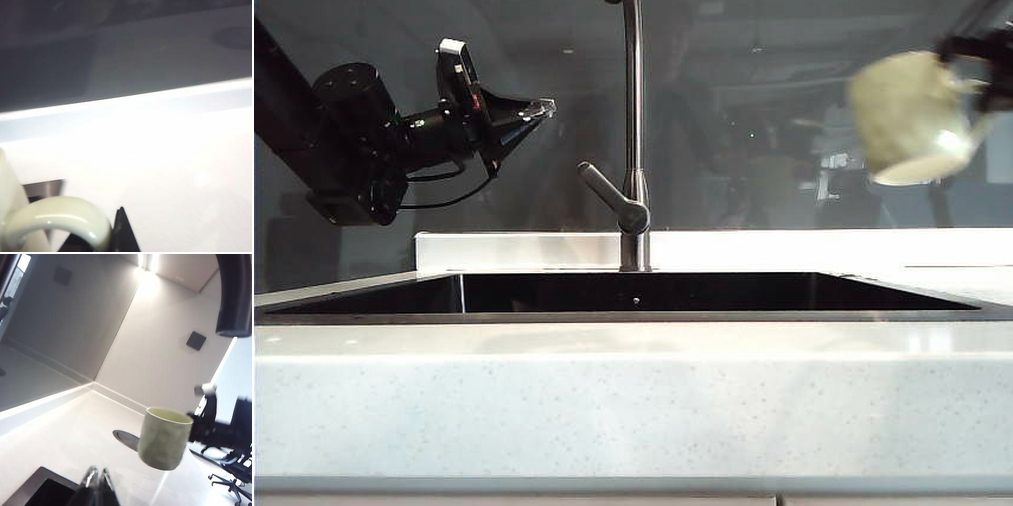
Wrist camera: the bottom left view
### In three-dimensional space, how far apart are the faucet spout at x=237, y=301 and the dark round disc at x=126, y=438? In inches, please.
29 inches

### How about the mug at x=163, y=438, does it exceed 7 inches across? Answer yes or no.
no

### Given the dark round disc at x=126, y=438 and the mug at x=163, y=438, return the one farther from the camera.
the dark round disc

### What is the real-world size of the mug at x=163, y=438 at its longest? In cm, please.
12 centimetres

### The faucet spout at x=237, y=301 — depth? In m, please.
0.16 metres

